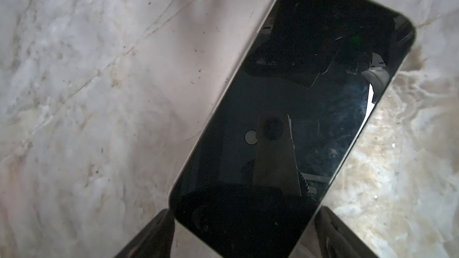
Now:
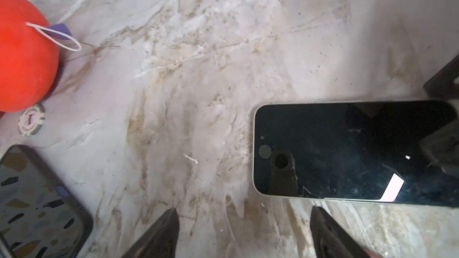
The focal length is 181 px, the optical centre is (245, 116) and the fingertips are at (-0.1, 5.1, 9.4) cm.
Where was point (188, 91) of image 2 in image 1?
[54, 177]
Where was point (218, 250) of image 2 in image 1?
out of view
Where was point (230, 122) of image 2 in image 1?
[120, 198]
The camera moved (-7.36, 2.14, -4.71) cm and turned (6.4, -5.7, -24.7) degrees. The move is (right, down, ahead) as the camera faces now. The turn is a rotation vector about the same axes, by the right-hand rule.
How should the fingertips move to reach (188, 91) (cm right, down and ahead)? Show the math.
Match in image 1: (54, 177)
Lens distortion: small
Without the rotation = (54, 177) rotated by (-6.4, 5.7, 24.7) degrees = (74, 116)
Shift in x = 74 - 188 = -114 px
Pixels from centre = 74 - 245 = -171 px
Depth = (focal length × move right - pixels from centre × move ahead) / shift = (181 × (-7.36) - (-171) × (-4.71)) / (-114) = (-1332.16 - 805.41) / (-114) = -2137.57 / (-114) = 18.8 cm
Right of the camera ≈ -5.9 cm
Down from the camera ≈ -2.4 cm
Offset = (right, down, depth) - fingertips = (-5.9, -2.4, 18.8) - (-0.1, 5.1, 9.4) = (-5.8, -7.5, 9.4) cm
Would the fingertips close on that exact spot? no
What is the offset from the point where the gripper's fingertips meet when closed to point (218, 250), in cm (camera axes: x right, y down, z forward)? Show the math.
Match in image 1: out of view, so can't triangulate
Depth by eye ≈ 14.9 cm
Right of the camera ≈ -2.2 cm
Down from the camera ≈ 10.3 cm
Offset = (right, down, depth) - fingertips = (-2.2, 10.3, 14.9) - (-0.1, 5.1, 9.4) = (-2.1, 5.2, 5.5) cm
Would the fingertips close on that exact spot? no
